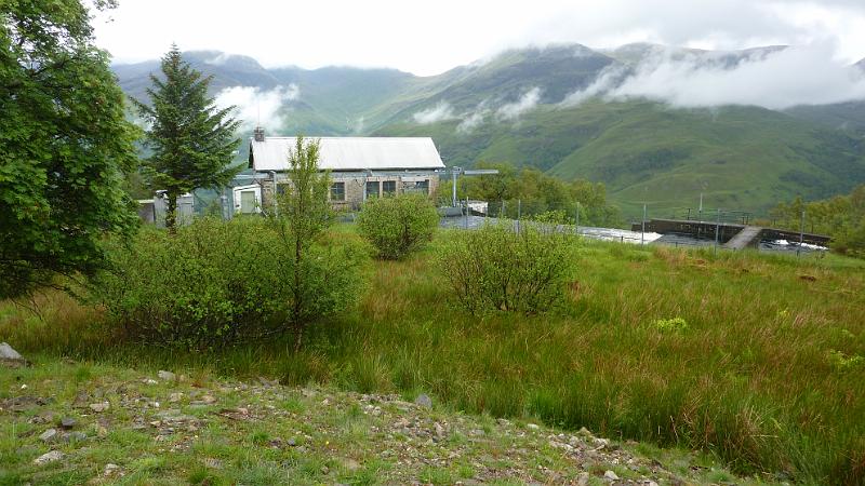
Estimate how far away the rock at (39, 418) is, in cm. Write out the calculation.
Endpoints: (29, 421), (53, 413)
Physical size ≈ 24.2 cm
Apparent size = sqrt((53 - 29)^2 + (421 - 413)^2) = 25 px
Focal length ≈ 510 px
Depth = focal length * physical size / apparent size = 510 * 24.2 / 25 = 493.7 cm
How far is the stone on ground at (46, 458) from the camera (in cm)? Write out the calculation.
Endpoints: (33, 461), (63, 454)
Physical size ≈ 24.0 cm
Apparent size = sqrt((63 - 33)^2 + (461 - 454)^2) = 31 px
Depth = focal length * physical size / apparent size = 510 * 24.0 / 31 = 394.8 cm
